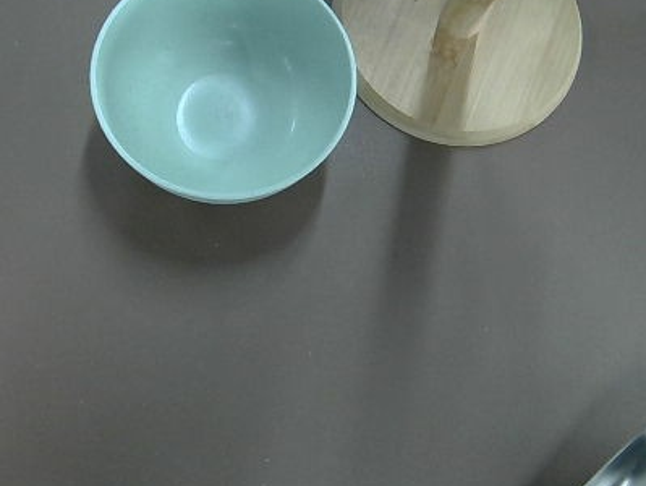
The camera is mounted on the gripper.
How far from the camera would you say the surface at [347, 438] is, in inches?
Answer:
15 inches
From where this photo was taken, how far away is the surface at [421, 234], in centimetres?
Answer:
42 centimetres
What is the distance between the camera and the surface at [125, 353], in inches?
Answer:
15 inches
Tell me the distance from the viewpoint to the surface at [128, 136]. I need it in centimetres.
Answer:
37 centimetres
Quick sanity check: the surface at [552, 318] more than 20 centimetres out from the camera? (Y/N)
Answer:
Y
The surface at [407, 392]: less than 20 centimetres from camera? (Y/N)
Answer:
N
